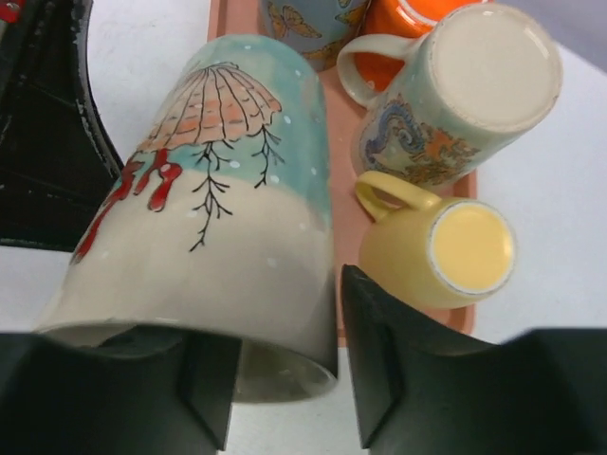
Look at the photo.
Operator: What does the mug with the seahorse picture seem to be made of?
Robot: Glazed ceramic
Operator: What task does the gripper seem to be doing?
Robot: Moving mugs on or off a tray
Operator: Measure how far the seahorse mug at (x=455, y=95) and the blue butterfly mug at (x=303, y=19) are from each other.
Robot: In the real scene, the seahorse mug at (x=455, y=95) and the blue butterfly mug at (x=303, y=19) are separated by 5.1 in, point to point.
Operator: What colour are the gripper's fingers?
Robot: The gripper's fingers are black.
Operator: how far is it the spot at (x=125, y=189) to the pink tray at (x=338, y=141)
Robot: As the crow flies, the spot at (x=125, y=189) to the pink tray at (x=338, y=141) is 9.4 in.
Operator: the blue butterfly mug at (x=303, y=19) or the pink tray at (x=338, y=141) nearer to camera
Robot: Of the blue butterfly mug at (x=303, y=19) and the pink tray at (x=338, y=141), the camera is closer to the blue butterfly mug.
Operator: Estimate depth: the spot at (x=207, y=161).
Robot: The depth of the spot at (x=207, y=161) is 4.2 in.
